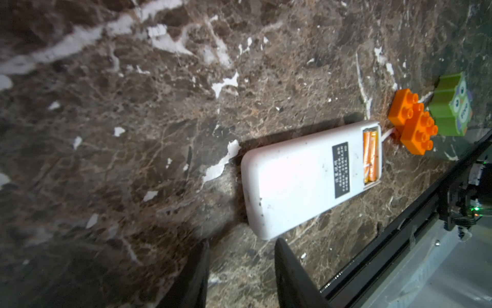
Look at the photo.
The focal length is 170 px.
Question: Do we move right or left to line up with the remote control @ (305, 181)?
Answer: right

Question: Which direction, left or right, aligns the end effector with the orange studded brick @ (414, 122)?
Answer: right

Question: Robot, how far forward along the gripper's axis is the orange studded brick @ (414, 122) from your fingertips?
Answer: approximately 10.1 cm

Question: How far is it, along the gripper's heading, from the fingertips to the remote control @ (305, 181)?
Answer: approximately 3.0 cm

